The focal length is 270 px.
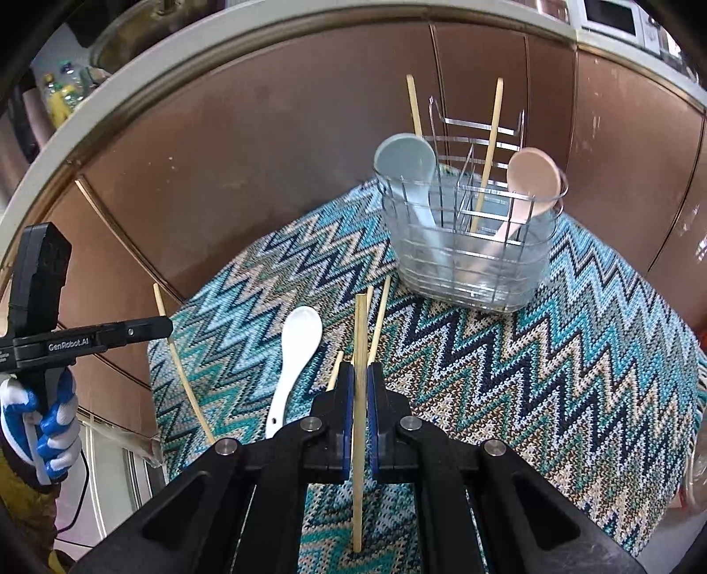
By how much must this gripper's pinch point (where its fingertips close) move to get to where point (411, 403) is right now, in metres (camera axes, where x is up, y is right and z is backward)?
(-0.046, 0.040, -0.076)

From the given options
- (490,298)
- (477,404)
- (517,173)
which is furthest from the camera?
(490,298)

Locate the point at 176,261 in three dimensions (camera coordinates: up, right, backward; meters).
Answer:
(0.062, -0.288, -0.356)

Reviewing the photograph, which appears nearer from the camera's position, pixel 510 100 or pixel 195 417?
pixel 195 417

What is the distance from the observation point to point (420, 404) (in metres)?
0.203

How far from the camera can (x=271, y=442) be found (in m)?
0.072

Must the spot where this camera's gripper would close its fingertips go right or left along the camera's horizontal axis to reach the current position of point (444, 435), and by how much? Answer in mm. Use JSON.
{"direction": "right", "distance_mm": 26}

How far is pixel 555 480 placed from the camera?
132mm

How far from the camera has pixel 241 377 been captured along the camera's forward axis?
0.825 ft

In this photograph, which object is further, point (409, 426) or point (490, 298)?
point (490, 298)

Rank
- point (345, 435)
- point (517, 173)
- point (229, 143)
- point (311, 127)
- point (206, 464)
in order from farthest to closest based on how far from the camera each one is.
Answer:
point (311, 127), point (229, 143), point (517, 173), point (345, 435), point (206, 464)

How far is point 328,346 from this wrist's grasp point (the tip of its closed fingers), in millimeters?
128

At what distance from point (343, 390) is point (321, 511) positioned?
5.73 inches

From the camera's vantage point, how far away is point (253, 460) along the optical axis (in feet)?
0.218

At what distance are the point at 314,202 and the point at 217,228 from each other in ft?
0.519

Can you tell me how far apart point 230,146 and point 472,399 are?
395 mm

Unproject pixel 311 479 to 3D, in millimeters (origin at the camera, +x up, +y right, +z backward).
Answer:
(-52, -14, -66)

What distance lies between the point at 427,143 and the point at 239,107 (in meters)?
0.251

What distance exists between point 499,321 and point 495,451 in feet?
0.619

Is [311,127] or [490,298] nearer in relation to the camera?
[490,298]

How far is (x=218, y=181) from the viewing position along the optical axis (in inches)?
12.35

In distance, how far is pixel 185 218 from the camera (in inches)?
12.67

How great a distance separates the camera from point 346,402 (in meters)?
0.091

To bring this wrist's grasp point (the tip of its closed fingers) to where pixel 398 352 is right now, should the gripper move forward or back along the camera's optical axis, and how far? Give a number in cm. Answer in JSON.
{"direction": "forward", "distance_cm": 10.6}

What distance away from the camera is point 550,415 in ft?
0.544

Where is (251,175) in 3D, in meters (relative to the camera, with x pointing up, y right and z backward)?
(0.176, -0.152, -0.332)

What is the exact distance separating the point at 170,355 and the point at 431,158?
370 mm
